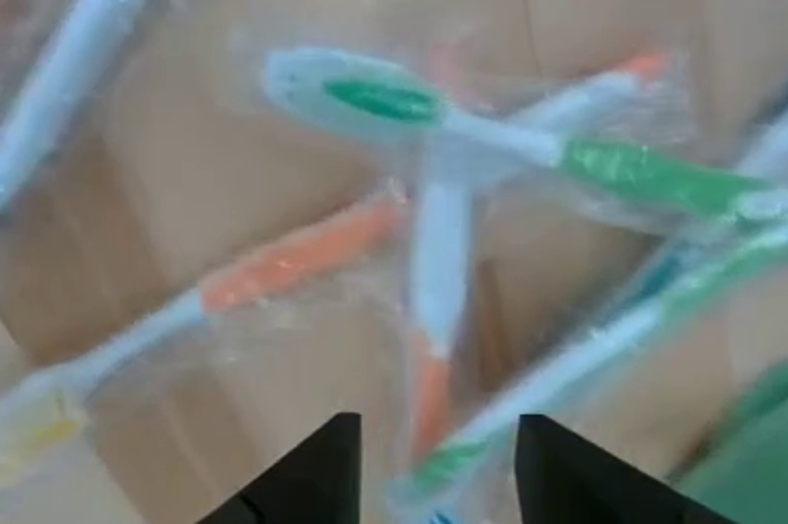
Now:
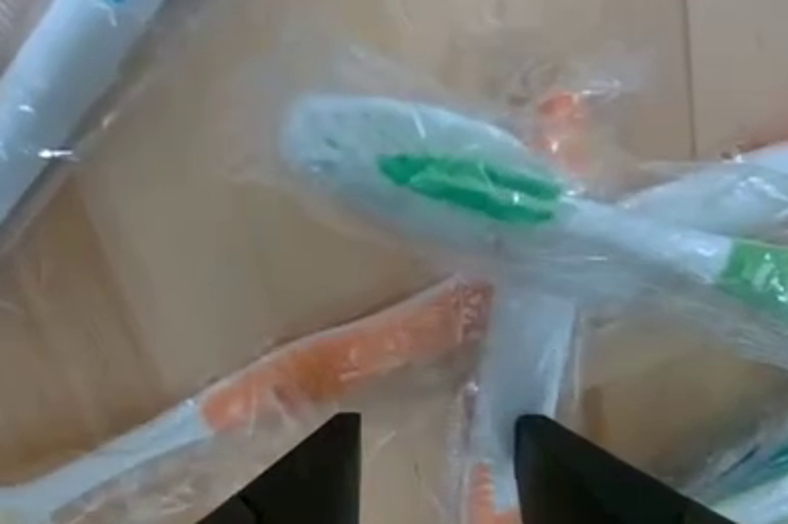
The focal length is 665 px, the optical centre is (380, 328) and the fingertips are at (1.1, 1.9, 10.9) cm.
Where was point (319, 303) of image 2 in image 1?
[283, 208]
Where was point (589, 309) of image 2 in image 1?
[477, 196]
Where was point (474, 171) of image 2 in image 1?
[385, 90]
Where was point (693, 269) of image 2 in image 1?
[541, 157]
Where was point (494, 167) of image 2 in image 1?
[398, 88]
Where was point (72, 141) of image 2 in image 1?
[95, 93]
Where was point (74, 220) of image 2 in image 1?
[98, 154]
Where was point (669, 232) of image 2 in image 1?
[522, 131]
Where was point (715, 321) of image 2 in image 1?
[564, 196]
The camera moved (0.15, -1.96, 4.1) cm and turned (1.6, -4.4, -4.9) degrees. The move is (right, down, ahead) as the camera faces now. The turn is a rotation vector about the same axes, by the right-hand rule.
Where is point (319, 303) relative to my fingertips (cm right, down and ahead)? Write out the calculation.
Same point in image 1: (283, 208)
Lens distortion: small
With the camera's turn undone = (283, 208) rotated by (-1.6, 4.4, 4.9) degrees = (345, 222)
Disparity in y = 222 − 303 = -81 px
Pixels from centre = 222 − 328 = -106 px
Depth = (focal length × move down − pixels from centre × move ahead) ÷ disparity = (665 × (-1.96) − (-106) × 4.1) ÷ (-81) = (-1303.4 − (-434.6)) ÷ (-81) = -868.8 ÷ (-81) = 10.7 cm
Right of the camera = (x − centre x) × depth ÷ focal length = (319 − 380) × 10.7 ÷ 665 = -1.0 cm
Down from the camera = (y − centre y) × depth ÷ focal length = (303 − 328) × 10.7 ÷ 665 = -0.4 cm
From the fingertips = (right, down, depth) − fingertips = (-1.0, -0.4, 10.7) − (1.1, 1.9, 10.9) = (-2.1, -2.3, -0.2) cm
Between the fingers? no
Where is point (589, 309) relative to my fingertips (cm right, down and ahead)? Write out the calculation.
Same point in image 1: (477, 196)
Lens distortion: small
With the camera's turn undone = (477, 196) rotated by (-1.6, 4.4, 4.9) degrees = (539, 224)
Disparity in y = 224 − 309 = -85 px
Pixels from centre = 224 − 328 = -104 px
Depth = (focal length × move down − pixels from centre × move ahead) ÷ disparity = (665 × (-1.96) − (-104) × 4.1) ÷ (-85) = (-1303.4 − (-426.4)) ÷ (-85) = -877 ÷ (-85) = 10.3 cm
Right of the camera = (x − centre x) × depth ÷ focal length = (589 − 380) × 10.3 ÷ 665 = 3.2 cm
Down from the camera = (y − centre y) × depth ÷ focal length = (309 − 328) × 10.3 ÷ 665 = -0.3 cm
From the fingertips = (right, down, depth) − fingertips = (3.2, -0.3, 10.3) − (1.1, 1.9, 10.9) = (2.1, -2.2, -0.6) cm
Between the fingers? no
